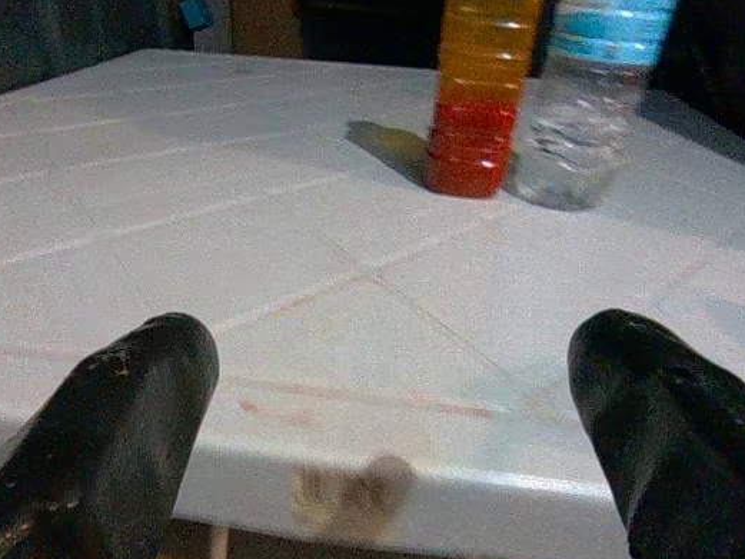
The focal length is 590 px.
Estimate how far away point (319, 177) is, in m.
0.380
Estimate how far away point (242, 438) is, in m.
0.180
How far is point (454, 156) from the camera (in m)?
0.362
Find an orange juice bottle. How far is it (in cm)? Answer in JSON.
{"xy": [481, 83], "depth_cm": 34.2}
